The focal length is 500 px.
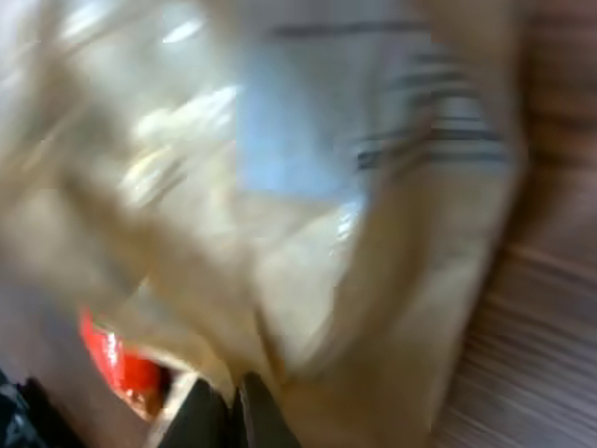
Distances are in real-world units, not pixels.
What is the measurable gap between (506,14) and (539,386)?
10.1 centimetres

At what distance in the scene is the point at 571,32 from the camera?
4.85 inches

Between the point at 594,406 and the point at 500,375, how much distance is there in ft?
0.077

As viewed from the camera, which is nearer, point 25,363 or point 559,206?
point 559,206

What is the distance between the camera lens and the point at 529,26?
0.128 m

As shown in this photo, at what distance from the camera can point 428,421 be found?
172mm

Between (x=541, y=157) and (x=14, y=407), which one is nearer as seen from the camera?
(x=541, y=157)

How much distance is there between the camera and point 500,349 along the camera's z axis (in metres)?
0.153

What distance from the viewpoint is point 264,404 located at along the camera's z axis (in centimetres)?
7.7

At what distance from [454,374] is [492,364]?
13 mm

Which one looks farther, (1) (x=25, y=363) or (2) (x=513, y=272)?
(1) (x=25, y=363)

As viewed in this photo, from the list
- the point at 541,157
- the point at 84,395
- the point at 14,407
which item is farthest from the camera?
the point at 14,407

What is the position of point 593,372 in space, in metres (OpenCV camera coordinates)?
(0.075, 0.038, 0.138)

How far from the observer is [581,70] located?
0.406 ft

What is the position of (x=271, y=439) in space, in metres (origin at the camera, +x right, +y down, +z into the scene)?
(-0.004, 0.029, 0.067)

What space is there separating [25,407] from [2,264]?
0.156 m

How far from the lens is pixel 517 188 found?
0.138 meters

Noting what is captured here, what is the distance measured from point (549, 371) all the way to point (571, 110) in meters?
0.070

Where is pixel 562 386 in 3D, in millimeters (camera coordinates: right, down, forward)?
(71, 44, 144)

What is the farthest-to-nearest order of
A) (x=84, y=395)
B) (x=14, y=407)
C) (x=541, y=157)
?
(x=14, y=407) > (x=84, y=395) > (x=541, y=157)

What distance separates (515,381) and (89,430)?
1.291ft

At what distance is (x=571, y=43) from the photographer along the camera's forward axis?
0.124 metres

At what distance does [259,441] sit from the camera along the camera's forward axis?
6.6 centimetres
